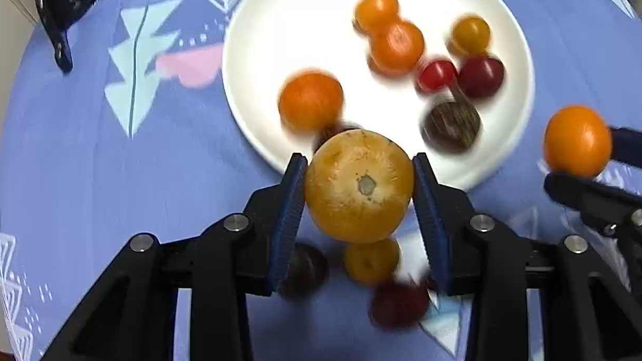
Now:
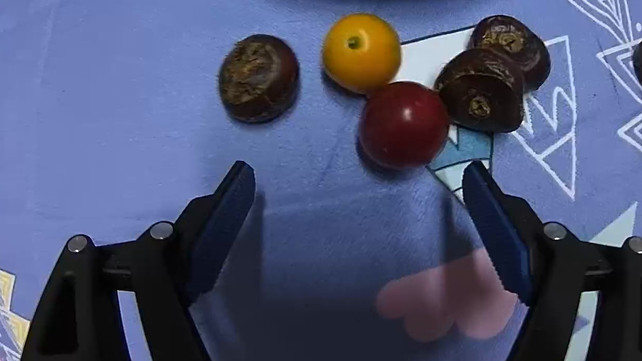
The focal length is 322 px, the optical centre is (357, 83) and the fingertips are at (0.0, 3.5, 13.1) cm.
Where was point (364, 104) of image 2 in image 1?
[373, 293]
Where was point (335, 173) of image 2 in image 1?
[353, 328]
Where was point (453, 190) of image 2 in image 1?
[434, 336]
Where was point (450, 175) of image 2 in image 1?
[432, 327]
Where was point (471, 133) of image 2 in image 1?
[447, 297]
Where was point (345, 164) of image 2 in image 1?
[360, 322]
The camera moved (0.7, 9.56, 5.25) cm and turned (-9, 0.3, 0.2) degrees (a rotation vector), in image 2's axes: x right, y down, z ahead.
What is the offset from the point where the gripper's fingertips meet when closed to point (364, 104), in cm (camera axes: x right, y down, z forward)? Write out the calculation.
Same point in image 1: (373, 293)
Lens distortion: too large to triangulate
Estimated depth ≈ 13.1 cm
Right of the camera = (x - centre x) · depth / focal length = (364 - 357) · 13.1 / 322 = 0.3 cm
Down from the camera = (y - centre y) · depth / focal length = (104 - 83) · 13.1 / 322 = 0.9 cm
Offset = (right, down, depth) - fingertips = (0.3, 0.9, 13.1) - (0.0, 3.5, 13.1) = (0.3, -2.6, 0.0) cm
Between the fingers? no
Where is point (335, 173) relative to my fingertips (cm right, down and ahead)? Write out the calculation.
Same point in image 1: (353, 328)
Lens distortion: too large to triangulate
Estimated depth ≈ 14.2 cm
Right of the camera = (x - centre x) · depth / focal length = (335 - 357) · 14.2 / 322 = -1.0 cm
Down from the camera = (y - centre y) · depth / focal length = (173 - 83) · 14.2 / 322 = 4.0 cm
Offset = (right, down, depth) - fingertips = (-1.0, 4.0, 14.2) - (0.0, 3.5, 13.1) = (-1.0, 0.5, 1.1) cm
Between the fingers? maybe
